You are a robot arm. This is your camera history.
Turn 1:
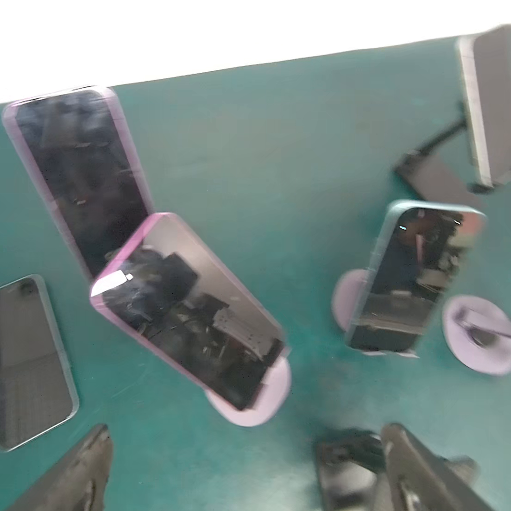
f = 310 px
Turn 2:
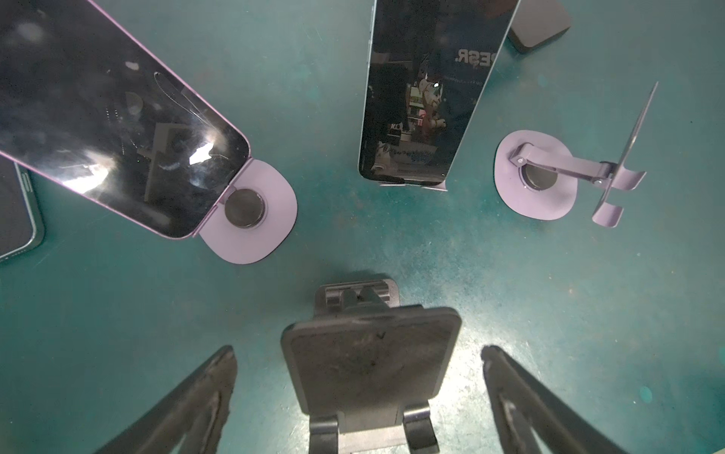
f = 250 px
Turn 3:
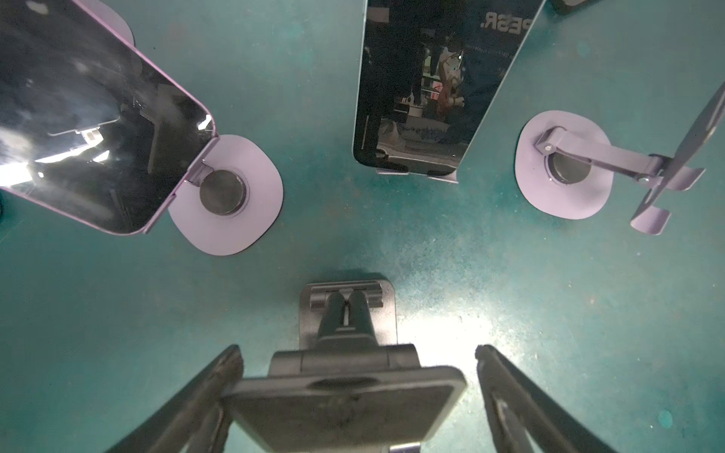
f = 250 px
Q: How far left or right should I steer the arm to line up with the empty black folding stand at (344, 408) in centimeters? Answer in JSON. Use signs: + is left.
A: {"left_cm": 0.3}
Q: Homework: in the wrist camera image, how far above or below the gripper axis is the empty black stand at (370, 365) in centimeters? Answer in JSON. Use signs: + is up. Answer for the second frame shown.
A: {"up_cm": -1.1}
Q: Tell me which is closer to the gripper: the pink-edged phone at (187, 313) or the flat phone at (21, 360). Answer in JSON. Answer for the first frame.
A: {"estimate": "pink-edged phone"}
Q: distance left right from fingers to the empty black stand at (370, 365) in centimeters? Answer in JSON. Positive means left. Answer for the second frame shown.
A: {"left_cm": -0.6}
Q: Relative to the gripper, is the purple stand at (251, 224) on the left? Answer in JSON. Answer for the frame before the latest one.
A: {"estimate": true}
